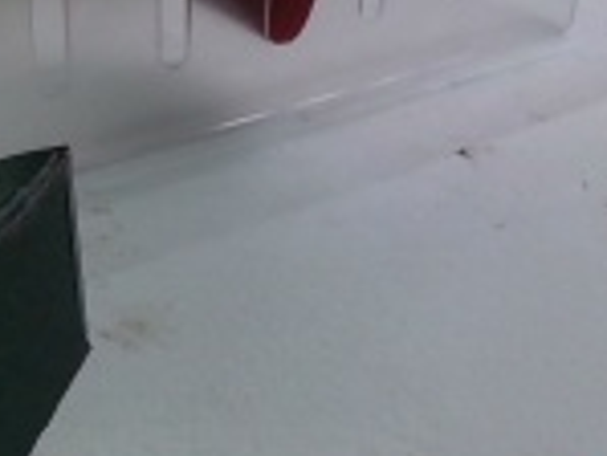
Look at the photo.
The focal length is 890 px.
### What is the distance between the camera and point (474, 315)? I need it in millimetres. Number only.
216

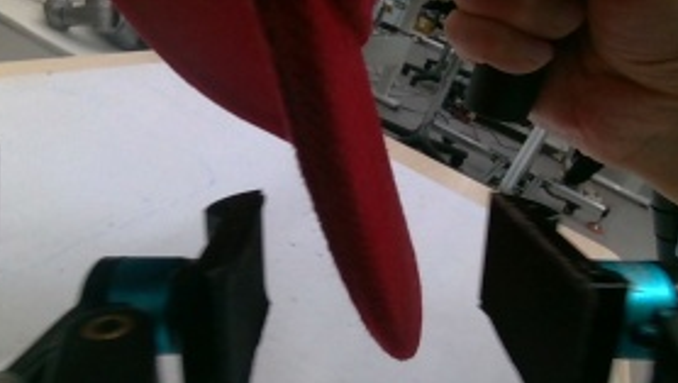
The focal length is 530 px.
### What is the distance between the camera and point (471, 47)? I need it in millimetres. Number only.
182

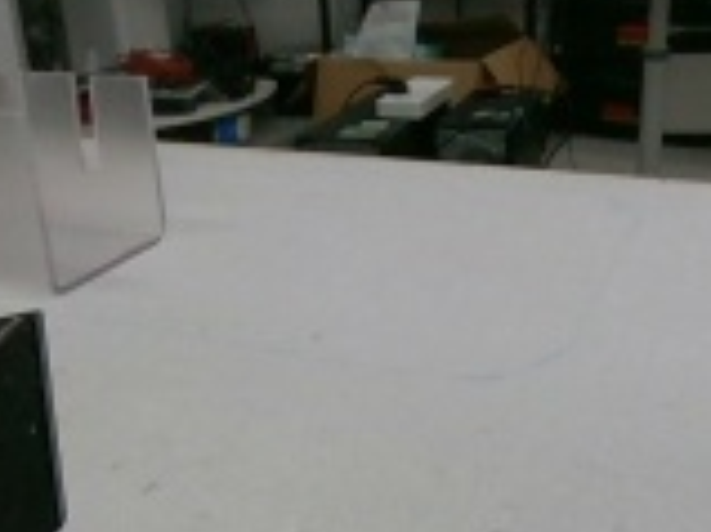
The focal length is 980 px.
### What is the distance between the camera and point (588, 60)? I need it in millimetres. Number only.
2885

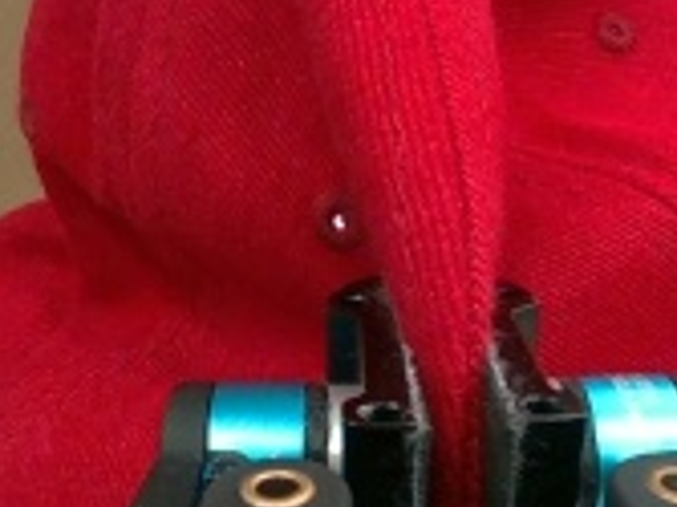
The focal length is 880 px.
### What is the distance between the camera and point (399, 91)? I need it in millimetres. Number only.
97

